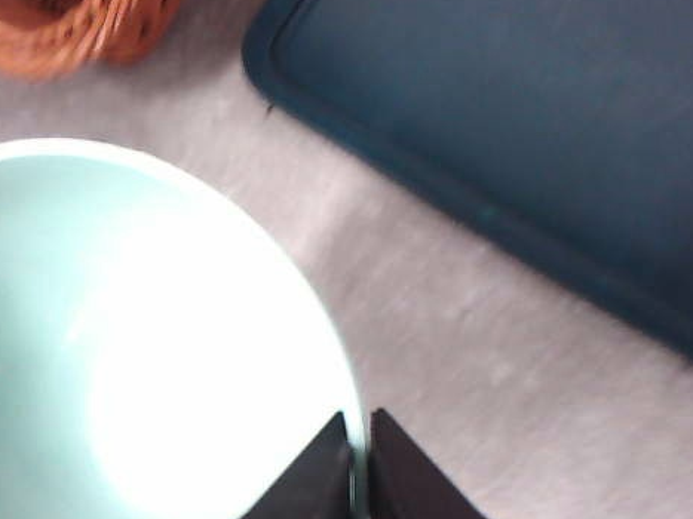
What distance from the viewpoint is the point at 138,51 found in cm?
29.2

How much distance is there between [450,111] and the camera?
0.875 feet

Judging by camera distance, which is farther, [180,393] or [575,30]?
[575,30]

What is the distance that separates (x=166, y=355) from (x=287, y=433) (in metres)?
0.037

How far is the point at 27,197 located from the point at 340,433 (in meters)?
0.085

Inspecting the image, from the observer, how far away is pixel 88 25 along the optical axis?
23.8 cm

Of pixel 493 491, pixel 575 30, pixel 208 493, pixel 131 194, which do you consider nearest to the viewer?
pixel 131 194

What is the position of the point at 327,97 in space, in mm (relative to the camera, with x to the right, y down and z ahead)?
(-8, -67, 279)

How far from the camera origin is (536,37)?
26.6cm

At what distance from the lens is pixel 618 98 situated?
255mm

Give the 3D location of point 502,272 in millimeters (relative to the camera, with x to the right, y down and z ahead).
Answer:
(60, 5, 254)

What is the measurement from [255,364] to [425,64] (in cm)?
16.1

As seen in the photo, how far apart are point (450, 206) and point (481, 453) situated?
93 millimetres

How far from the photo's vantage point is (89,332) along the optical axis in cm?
17.0

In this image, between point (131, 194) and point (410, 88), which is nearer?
point (131, 194)

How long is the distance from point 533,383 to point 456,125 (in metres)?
0.104

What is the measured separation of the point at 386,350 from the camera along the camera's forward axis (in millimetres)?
257

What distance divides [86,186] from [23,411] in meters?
0.065

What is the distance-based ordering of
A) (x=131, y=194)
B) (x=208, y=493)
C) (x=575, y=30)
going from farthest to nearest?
(x=575, y=30) > (x=208, y=493) > (x=131, y=194)

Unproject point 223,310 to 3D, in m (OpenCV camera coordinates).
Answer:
(-0.030, 0.013, 0.163)

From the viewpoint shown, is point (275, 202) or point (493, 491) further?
point (275, 202)

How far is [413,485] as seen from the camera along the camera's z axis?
0.091m

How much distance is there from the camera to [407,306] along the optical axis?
259 mm
